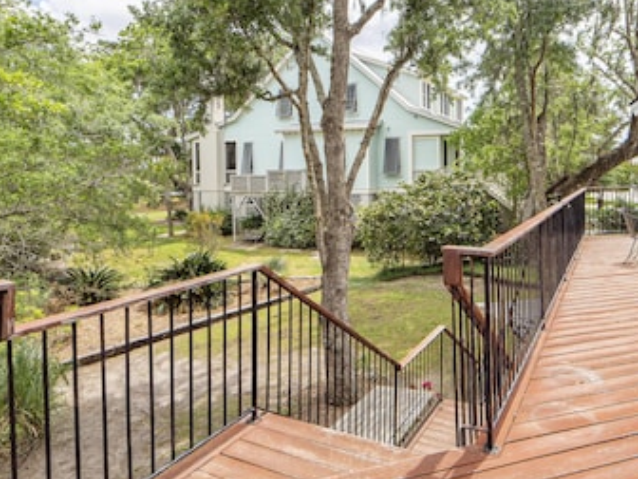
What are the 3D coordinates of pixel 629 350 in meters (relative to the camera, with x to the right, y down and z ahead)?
(2.31, 0.83, 3.45)

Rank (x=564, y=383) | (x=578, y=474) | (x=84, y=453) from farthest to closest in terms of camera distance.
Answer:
1. (x=84, y=453)
2. (x=564, y=383)
3. (x=578, y=474)

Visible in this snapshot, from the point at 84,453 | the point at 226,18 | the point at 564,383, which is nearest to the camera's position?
the point at 564,383

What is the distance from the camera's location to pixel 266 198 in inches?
732

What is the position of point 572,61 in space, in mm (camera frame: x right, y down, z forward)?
(6310, -4428, 11191)

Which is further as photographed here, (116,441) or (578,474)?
(116,441)

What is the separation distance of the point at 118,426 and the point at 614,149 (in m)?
13.6

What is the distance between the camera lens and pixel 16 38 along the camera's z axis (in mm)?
7250

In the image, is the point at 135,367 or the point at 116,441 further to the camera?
the point at 135,367

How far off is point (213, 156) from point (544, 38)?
628 inches

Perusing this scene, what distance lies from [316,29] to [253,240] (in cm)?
1102

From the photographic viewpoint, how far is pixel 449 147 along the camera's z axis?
1762cm

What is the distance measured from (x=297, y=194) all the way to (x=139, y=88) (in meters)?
5.63

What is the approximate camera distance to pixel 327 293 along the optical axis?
801cm

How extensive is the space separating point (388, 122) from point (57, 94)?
1149cm

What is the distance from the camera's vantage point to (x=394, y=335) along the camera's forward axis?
8.97 metres

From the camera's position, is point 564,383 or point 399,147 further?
point 399,147

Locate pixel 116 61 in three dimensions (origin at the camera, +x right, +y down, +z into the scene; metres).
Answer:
(-3.28, -3.05, 9.12)

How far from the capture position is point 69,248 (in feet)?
28.7

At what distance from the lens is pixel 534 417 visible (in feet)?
8.90

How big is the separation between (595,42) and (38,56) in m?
12.7

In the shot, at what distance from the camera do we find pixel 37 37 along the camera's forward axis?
731cm

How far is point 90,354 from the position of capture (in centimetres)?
892
